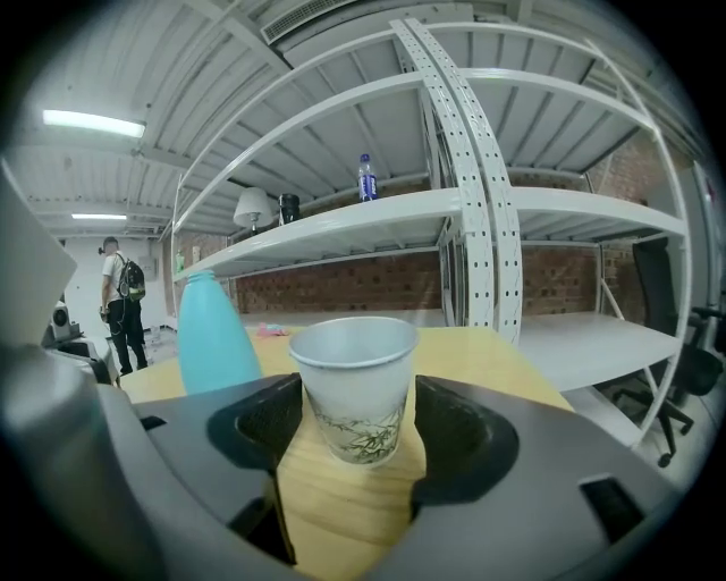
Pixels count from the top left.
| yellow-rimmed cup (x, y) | no yellow-rimmed cup in this image |
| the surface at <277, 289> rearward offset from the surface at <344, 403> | 1312 millimetres |
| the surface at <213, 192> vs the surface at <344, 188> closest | the surface at <213, 192> |
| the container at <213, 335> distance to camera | 118 millimetres |
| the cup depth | 62 millimetres |
